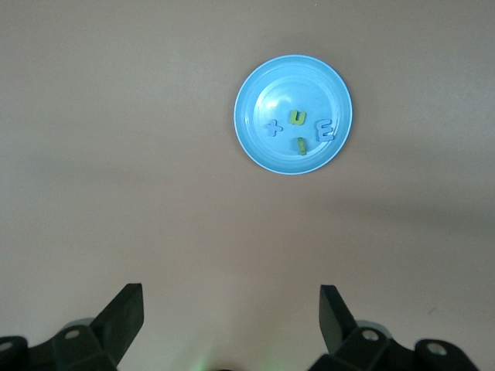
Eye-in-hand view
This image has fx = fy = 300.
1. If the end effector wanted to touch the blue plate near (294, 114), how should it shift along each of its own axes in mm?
87 millimeters to the right; 159 millimeters up; 373 millimeters forward
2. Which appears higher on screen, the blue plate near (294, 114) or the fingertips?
the blue plate near (294, 114)
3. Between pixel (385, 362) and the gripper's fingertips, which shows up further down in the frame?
pixel (385, 362)
